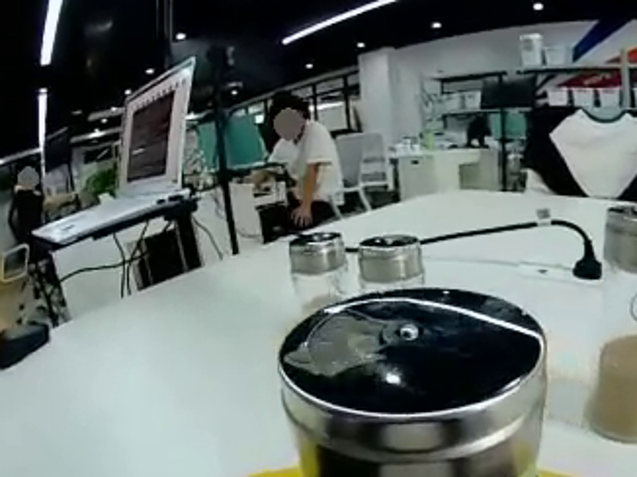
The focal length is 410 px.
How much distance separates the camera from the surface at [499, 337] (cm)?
7.1
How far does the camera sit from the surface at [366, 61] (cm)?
613.6
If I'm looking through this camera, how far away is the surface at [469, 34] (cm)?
520.2
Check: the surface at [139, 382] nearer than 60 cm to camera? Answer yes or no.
yes
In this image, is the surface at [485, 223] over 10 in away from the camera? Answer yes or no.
yes
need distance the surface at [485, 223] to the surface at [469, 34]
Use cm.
569.5
